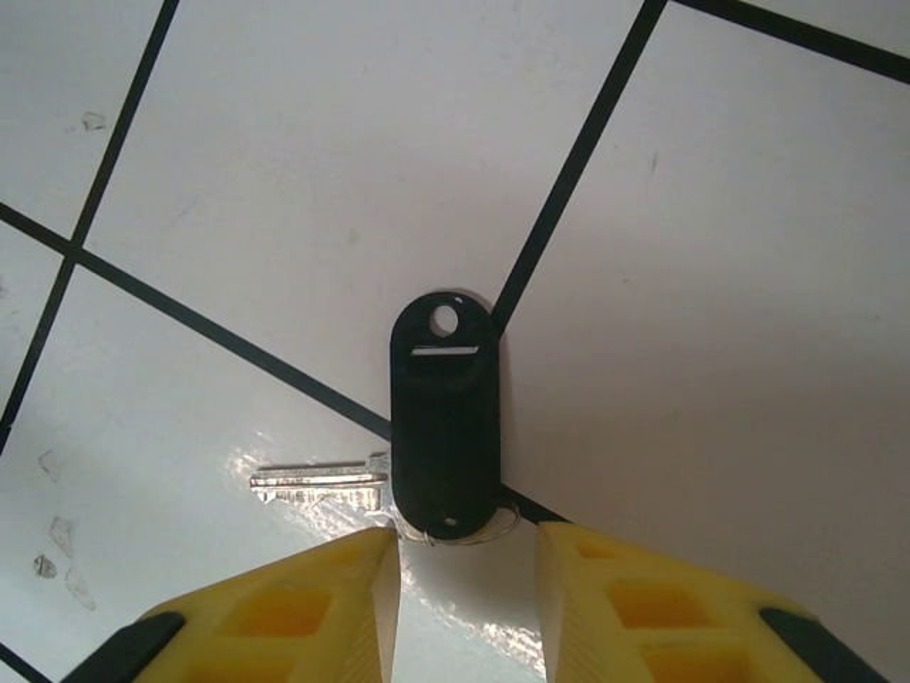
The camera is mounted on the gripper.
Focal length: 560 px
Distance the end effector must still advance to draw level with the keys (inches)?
1.1 in.
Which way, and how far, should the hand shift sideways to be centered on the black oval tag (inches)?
0.2 in left.
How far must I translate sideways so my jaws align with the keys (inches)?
1.2 in left.
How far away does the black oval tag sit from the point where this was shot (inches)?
4.4 in.
